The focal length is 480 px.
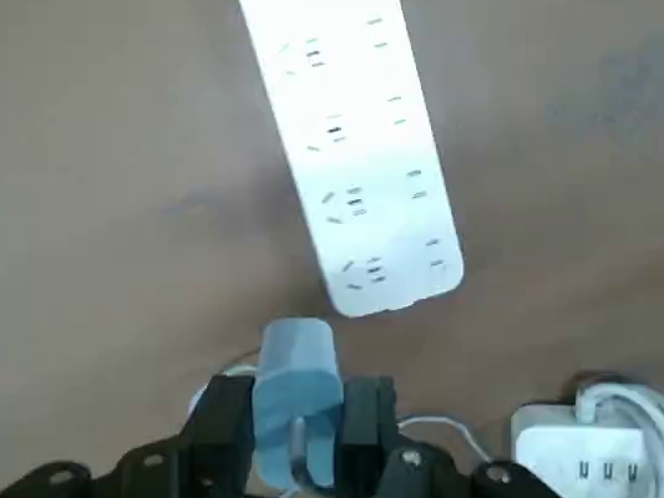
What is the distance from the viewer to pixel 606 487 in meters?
0.30

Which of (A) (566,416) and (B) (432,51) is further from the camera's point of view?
(A) (566,416)

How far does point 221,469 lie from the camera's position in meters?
0.11

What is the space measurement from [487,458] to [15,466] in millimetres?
333

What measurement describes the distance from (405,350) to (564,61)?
20.3 cm

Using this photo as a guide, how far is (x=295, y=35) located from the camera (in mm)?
256

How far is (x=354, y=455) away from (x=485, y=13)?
26.0 cm

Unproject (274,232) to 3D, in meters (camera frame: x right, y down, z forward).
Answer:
(-0.036, -0.010, 0.302)

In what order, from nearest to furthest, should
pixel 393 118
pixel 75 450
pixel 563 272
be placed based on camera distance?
pixel 393 118 < pixel 563 272 < pixel 75 450

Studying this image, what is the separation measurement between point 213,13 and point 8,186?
164mm

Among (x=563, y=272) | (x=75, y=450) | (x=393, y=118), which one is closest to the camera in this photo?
(x=393, y=118)

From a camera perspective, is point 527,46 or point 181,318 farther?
point 181,318

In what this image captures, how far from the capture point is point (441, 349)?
322mm

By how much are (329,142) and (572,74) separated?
15.2 centimetres

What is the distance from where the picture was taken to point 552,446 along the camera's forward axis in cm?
30.6

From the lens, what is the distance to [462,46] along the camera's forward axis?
0.918 ft

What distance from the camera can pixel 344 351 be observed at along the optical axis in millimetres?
321

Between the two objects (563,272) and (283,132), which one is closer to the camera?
(283,132)

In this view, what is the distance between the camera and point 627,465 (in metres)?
0.30

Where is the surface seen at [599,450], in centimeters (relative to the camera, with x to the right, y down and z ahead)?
(16.8, 12.6, 30.0)

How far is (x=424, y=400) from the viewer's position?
33.0 centimetres

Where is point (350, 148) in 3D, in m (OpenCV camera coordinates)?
(0.010, -0.056, 0.269)

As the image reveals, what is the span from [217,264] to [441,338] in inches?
6.07
